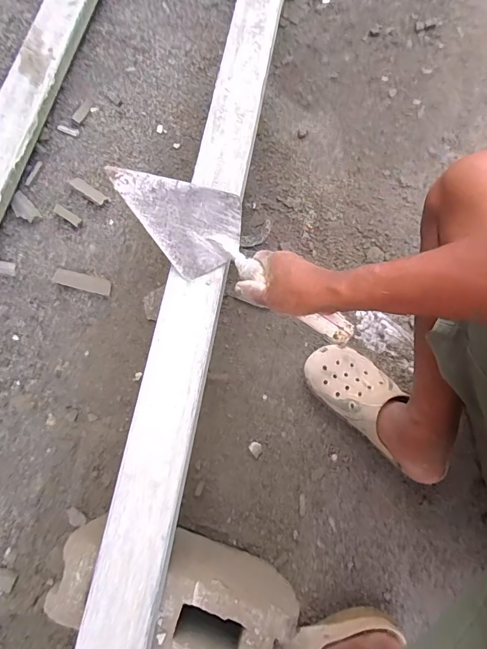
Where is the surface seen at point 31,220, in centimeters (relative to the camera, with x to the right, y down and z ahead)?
(-42.4, -20.8, 77.8)

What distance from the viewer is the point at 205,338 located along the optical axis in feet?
1.702

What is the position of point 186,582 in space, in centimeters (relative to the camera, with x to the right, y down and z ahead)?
(-7.0, 31.6, 48.0)

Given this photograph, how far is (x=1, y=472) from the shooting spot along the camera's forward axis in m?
0.660

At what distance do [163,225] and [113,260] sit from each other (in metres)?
0.296

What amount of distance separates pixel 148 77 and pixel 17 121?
0.317m

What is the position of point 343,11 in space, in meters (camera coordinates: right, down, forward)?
(0.244, -0.765, 0.946)

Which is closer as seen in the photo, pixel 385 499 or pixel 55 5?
pixel 385 499

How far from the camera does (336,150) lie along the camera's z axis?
837 mm

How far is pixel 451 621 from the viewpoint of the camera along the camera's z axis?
39.6 cm

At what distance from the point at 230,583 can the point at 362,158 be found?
80.1 centimetres

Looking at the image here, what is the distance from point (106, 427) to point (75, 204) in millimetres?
454

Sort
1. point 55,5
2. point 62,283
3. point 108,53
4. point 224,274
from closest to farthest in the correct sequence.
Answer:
point 224,274 → point 62,283 → point 55,5 → point 108,53

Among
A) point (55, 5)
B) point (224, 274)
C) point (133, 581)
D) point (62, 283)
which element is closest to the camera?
point (133, 581)

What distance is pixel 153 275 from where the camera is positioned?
774mm

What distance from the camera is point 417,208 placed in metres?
0.780

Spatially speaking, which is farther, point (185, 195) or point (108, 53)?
point (108, 53)

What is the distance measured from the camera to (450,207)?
455mm

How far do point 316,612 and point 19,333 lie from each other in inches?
28.02

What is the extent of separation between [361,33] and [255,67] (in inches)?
18.22

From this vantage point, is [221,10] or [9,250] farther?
[221,10]

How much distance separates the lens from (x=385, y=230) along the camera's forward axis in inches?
30.64

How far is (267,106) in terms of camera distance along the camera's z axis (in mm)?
875
